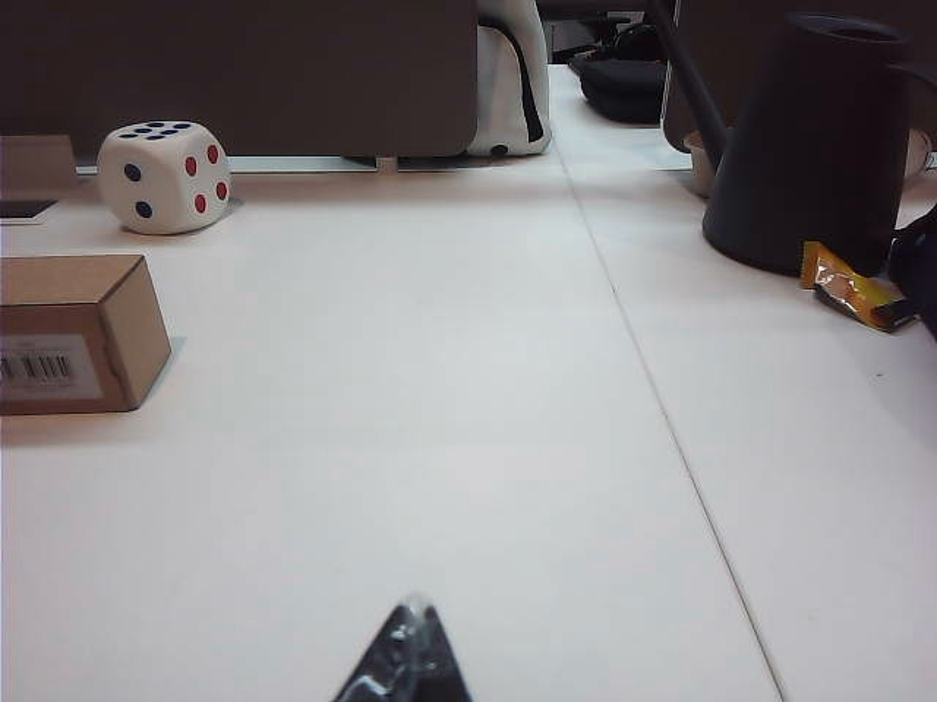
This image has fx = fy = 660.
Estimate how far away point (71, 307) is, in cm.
33.4
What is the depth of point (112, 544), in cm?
28.6
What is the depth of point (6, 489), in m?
0.315
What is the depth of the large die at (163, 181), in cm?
59.0
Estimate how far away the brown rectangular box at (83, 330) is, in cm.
37.5
